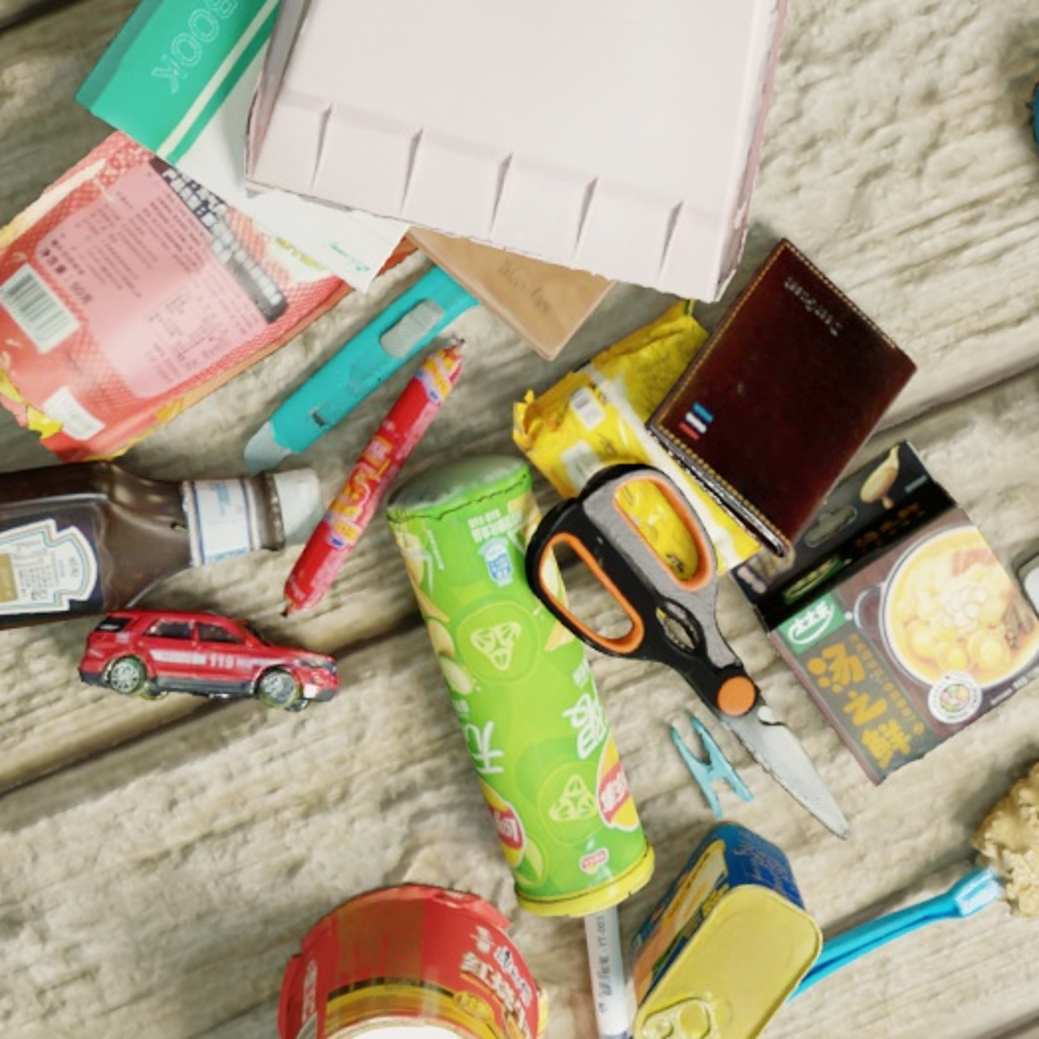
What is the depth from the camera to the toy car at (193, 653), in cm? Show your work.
Edge pixels: (84, 648), (338, 671)
Real size across the line of sight ≈ 12.1 cm
Size in pixels = sqrt((338 - 84)^2 + (671 - 648)^2) = 255 px
Focal length ≈ 1820 px
Depth = focal length * real size / size in pixels = 1820 * 12.1 / 255 = 86.4 cm
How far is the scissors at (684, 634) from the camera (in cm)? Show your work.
Edge pixels: (605, 468), (845, 838)
Real size across the line of sight ≈ 20.8 cm
Size in pixels = sqrt((845 - 605)^2 + (838 - 468)^2) = 441 px
Depth = focal length * real size / size in pixels = 1820 * 20.8 / 441 = 85.8 cm
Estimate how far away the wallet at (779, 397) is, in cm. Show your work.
Edge pixels: (852, 300), (710, 494)
Real size across the line of sight ≈ 11.2 cm
Size in pixels = sqrt((852 - 710)^2 + (494 - 300)^2) = 240 px
Depth = focal length * real size / size in pixels = 1820 * 11.2 / 240 = 84.9 cm
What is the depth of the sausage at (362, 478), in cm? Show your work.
Edge pixels: (456, 340), (286, 614)
Real size across the line of sight ≈ 15.1 cm
Size in pixels = sqrt((456 - 286)^2 + (614 - 340)^2) = 322 px
Depth = focal length * real size / size in pixels = 1820 * 15.1 / 322 = 85.3 cm
